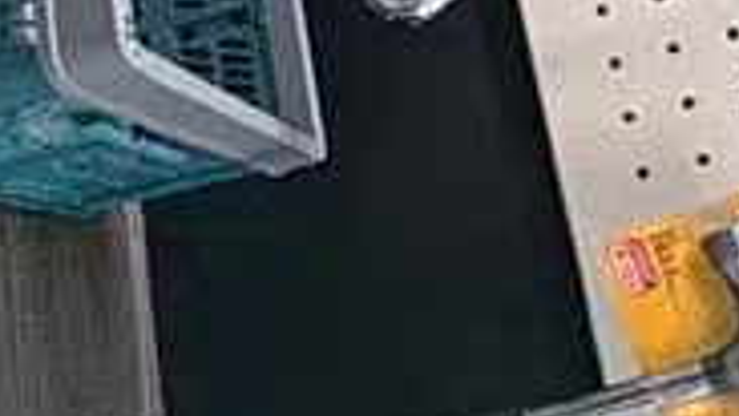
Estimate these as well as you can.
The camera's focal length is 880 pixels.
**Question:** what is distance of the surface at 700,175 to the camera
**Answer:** 42.8 cm

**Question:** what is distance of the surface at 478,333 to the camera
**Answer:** 47.9 cm

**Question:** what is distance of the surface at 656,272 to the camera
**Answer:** 35.8 cm

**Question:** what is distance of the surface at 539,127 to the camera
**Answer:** 47.2 cm

